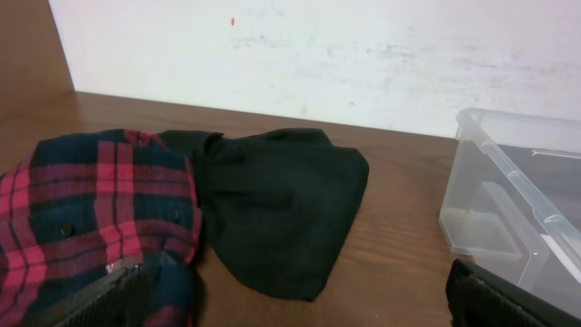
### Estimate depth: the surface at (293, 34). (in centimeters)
Depth: 54.3 cm.

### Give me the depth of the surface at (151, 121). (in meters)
I'd estimate 0.571 m.

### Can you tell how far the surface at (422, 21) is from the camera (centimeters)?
Around 50.2 cm.

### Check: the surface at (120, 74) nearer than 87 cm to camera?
Yes

